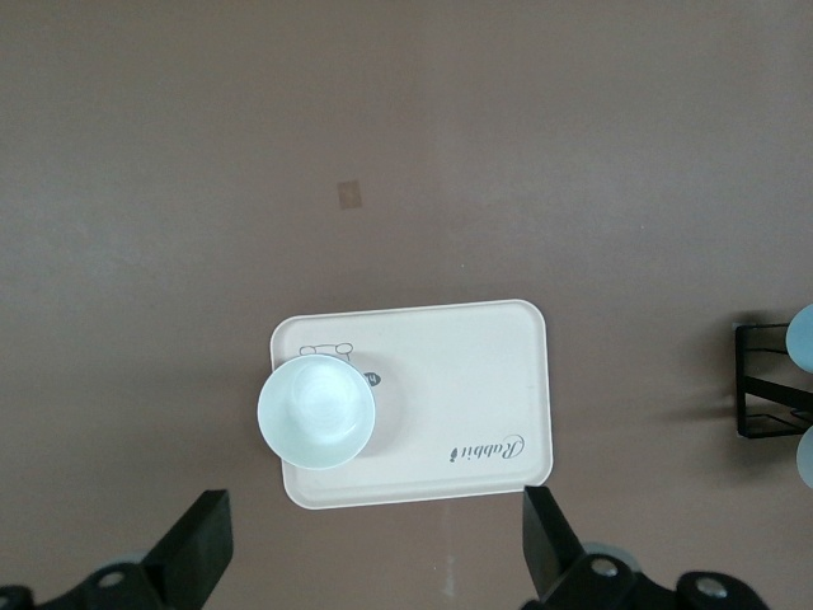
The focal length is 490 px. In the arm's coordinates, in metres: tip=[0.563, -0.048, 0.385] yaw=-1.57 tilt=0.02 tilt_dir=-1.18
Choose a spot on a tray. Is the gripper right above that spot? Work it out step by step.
Tray: pixel (483, 383)
Where the gripper would land: (396, 337)
Gap right in the image ≈ 0.098 m
Gap up in the image ≈ -0.053 m
Image right, in the arm's axes = (cos(yaw), sin(yaw)) = (cos(-1.57), sin(-1.57)) = (0.001, -1.000)
Image up, in the arm's axes = (-sin(yaw), cos(yaw)) = (1.000, 0.001)
Move = gap right · image right + gap up · image up = 0.098 · (0.001, -1.000) + (-0.053) · (1.000, 0.001) = (-0.053, -0.098) m
Goal = tip + move = (0.563, -0.048) + (-0.053, -0.098) = (0.510, -0.146) m
Length of the move = √((-0.053)² + (-0.098)²) = 0.111 m
Lined up (within 0.02 m)? 0.111 ≥ 0.02, so no
